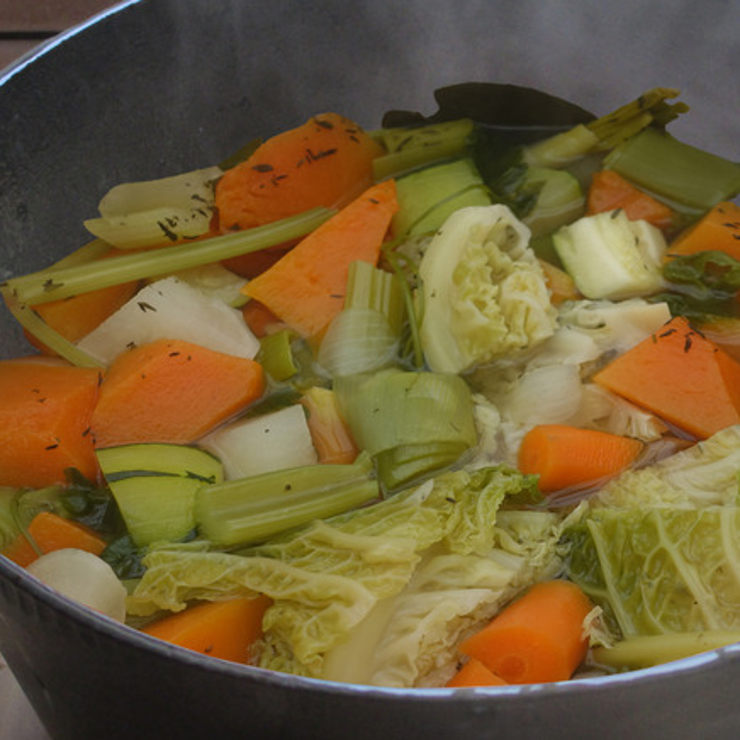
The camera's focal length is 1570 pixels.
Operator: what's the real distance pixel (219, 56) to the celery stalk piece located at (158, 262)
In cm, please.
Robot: Approx. 6.4 cm
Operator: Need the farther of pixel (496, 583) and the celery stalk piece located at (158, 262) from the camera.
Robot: The celery stalk piece located at (158, 262)
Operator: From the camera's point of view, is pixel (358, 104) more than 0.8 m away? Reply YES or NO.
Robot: NO
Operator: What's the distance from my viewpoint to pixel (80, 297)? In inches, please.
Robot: Approx. 14.6 in
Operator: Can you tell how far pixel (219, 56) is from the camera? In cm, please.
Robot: Approx. 40.4 cm
